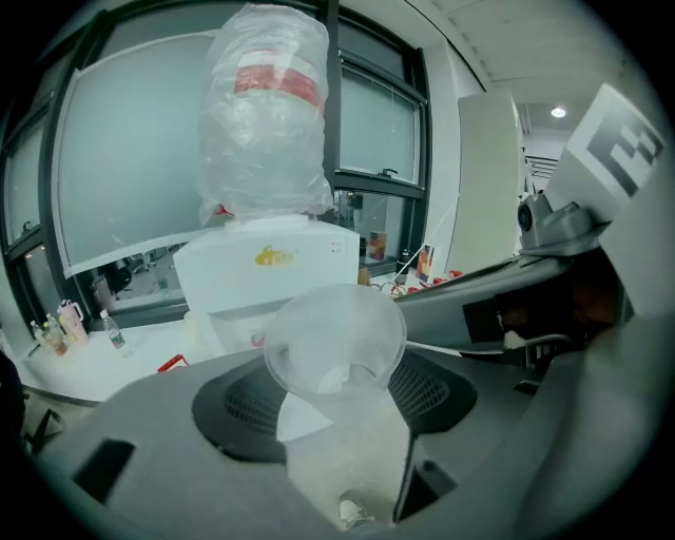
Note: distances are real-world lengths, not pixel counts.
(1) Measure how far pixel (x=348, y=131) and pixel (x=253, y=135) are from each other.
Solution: Approximately 86.0 centimeters.
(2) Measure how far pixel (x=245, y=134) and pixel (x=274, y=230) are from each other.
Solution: Approximately 15.4 centimeters.
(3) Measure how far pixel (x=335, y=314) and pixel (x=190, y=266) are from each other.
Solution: Approximately 21.5 centimeters.
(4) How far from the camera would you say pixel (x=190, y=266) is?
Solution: 17.1 centimeters, roughly.
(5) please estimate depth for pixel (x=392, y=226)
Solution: Around 149.0 centimeters.
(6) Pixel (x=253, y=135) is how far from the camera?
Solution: I'd estimate 17.6 centimeters.
